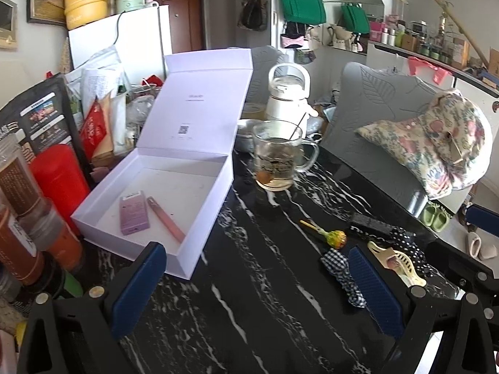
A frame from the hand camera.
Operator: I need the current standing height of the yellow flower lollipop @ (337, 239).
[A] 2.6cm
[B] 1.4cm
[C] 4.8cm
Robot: A
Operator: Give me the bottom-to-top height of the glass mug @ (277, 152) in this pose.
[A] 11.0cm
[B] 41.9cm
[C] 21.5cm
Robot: A
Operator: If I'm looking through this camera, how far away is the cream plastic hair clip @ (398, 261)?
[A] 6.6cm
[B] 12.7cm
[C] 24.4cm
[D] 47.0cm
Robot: C
